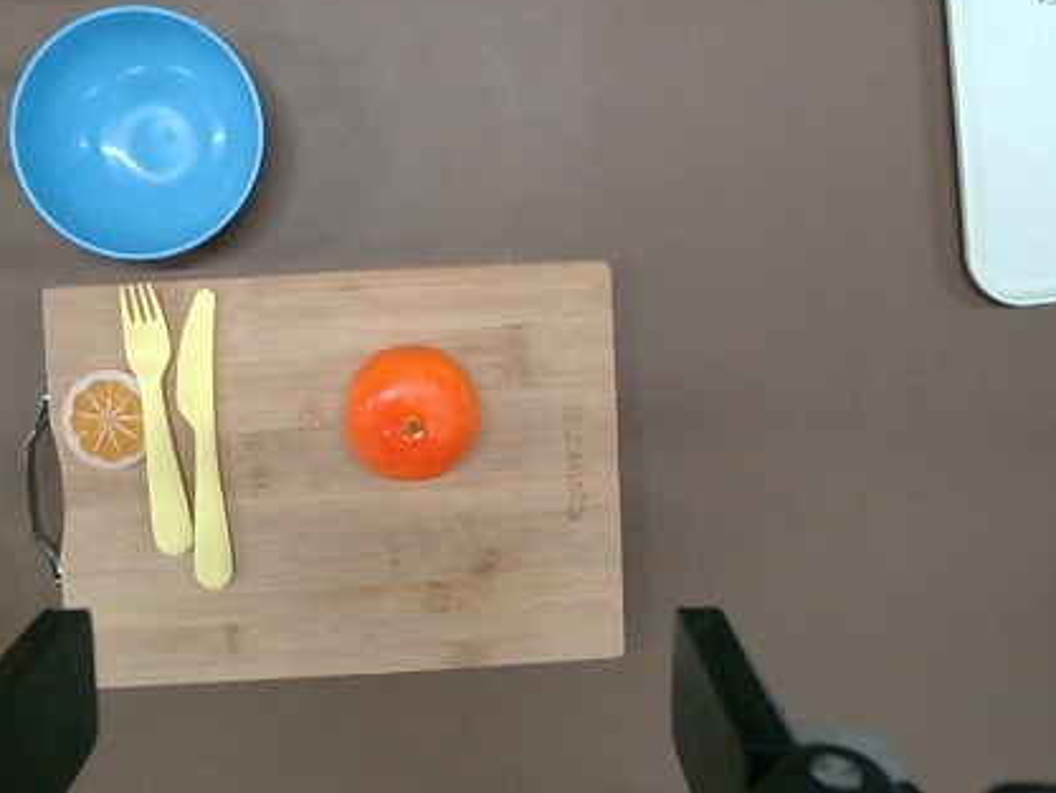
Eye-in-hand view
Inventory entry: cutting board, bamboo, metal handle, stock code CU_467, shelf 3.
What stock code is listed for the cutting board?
CU_467
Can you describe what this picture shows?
A wooden cutting board holding a round orange fruit, a citrus slice and a yellow fork and knife sits on a brown surface, with a blue bowl above it, part of a pale tray at the right and dark gripper fingers at the bottom.
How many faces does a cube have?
Six faces
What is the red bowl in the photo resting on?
The bowl is blue, not red, and it rests on the brown surface.
From this photo, how wide is the orange located at x=411, y=409 in m?
roughly 0.071 meters
